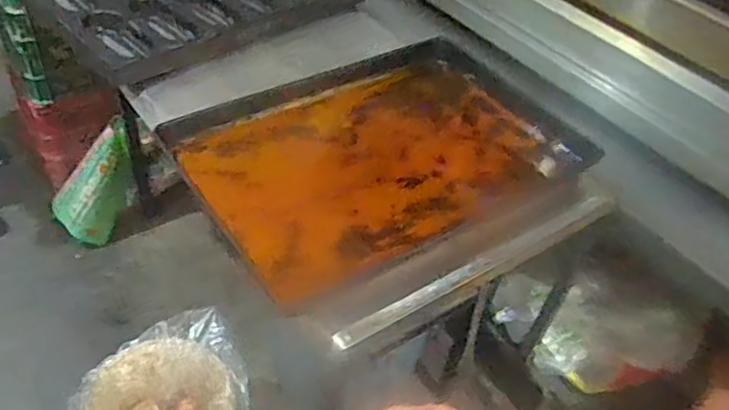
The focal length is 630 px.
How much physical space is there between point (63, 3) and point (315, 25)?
51.7 centimetres

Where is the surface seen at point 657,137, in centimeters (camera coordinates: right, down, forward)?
(54.3, -12.6, 119.0)

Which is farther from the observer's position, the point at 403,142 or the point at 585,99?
the point at 585,99

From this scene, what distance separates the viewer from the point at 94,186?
5.559 feet

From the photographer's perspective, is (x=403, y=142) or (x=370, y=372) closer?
(x=403, y=142)

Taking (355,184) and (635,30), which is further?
(635,30)

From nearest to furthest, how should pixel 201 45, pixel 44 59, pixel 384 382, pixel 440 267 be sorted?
pixel 440 267, pixel 201 45, pixel 384 382, pixel 44 59

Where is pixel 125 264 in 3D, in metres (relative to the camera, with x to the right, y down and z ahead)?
(-0.669, 0.166, 1.753)

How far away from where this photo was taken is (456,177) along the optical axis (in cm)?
93.9

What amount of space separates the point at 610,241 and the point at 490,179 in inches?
22.79

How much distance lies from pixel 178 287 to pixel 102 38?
0.83 metres

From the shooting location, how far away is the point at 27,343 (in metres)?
1.46

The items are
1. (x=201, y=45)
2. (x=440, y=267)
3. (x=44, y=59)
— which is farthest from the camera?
(x=44, y=59)

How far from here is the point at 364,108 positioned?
3.420 feet

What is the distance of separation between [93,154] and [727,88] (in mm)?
1436

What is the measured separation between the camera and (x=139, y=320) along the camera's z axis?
5.379ft

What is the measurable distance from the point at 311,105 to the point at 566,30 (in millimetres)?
566

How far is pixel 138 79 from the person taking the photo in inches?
43.22

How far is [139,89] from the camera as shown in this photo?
109.6cm

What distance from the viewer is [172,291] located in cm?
176.5

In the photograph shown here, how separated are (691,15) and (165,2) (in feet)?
3.17

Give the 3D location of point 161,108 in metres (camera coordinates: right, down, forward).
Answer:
(-0.352, -0.168, 1.084)

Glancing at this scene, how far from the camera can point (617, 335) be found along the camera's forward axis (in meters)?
1.40
